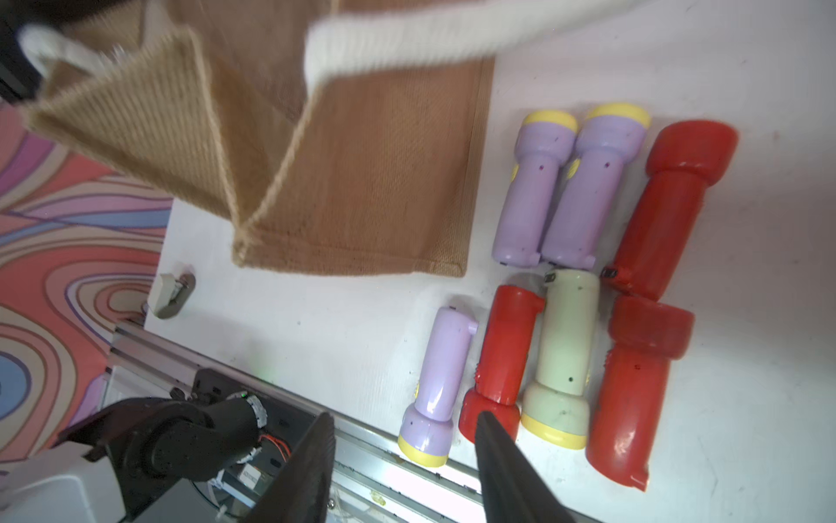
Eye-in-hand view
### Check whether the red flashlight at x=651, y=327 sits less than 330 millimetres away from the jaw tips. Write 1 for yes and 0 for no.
1

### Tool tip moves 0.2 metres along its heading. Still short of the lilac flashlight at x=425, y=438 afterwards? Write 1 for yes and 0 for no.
0

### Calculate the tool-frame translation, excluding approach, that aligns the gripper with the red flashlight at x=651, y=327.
169 millimetres to the right and 41 millimetres down

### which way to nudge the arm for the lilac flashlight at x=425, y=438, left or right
right

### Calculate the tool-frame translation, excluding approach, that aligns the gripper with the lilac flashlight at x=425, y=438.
15 millimetres to the right and 146 millimetres down

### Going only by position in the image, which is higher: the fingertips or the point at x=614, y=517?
the fingertips

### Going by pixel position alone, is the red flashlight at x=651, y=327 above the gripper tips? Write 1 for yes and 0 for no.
1

